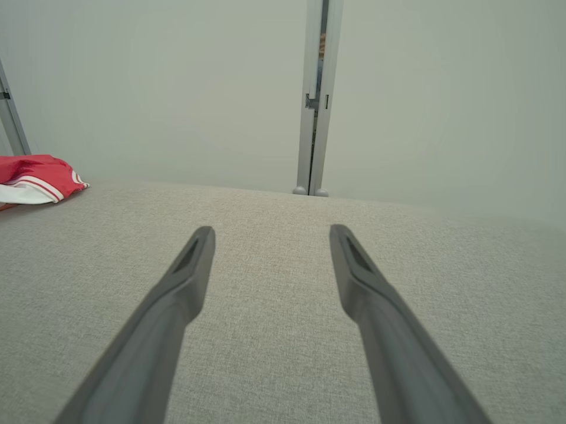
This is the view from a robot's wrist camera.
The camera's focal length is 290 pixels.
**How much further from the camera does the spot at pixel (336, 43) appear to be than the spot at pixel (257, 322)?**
17.4 inches

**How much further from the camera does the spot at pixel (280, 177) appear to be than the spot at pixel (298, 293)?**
23.1 inches

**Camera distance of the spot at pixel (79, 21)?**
29.1 inches

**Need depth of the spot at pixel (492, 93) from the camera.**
27.4 inches

